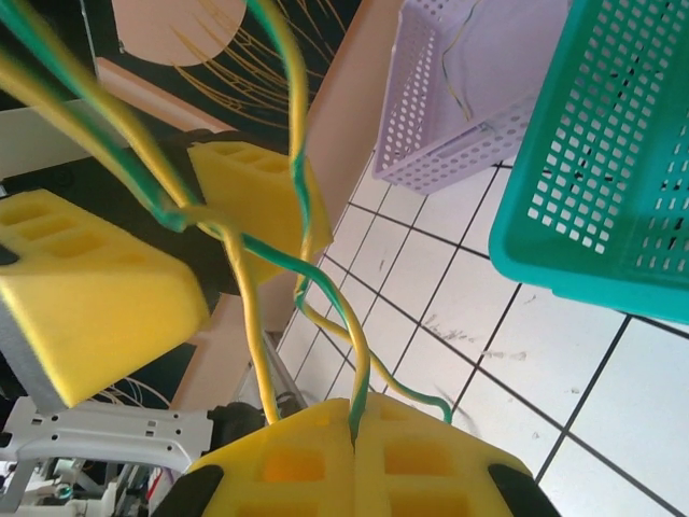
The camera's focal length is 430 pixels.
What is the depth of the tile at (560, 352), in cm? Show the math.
True size: about 9.0 cm
Edge pixels: (504, 320), (594, 371)
Size in the image = sqrt((594 - 504)^2 + (371 - 320)^2) = 103 px
Depth = focal length * true size / size in the image = 430 * 9.0 / 103 = 37.6 cm
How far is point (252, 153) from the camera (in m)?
0.148
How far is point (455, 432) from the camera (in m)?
0.073
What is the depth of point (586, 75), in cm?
31.2
